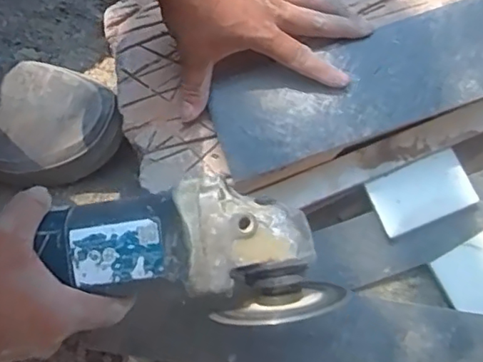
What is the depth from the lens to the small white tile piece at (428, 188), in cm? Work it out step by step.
Edges: (376, 212), (466, 173)
Physical size parallel to the image plane ≈ 8.9 cm
Apparent size = √((466 − 376)² + (212 − 173)²) = 98 px
Focal length ≈ 570 px
Distance = focal length × physical size / apparent size = 570 × 8.9 / 98 = 51.8 cm
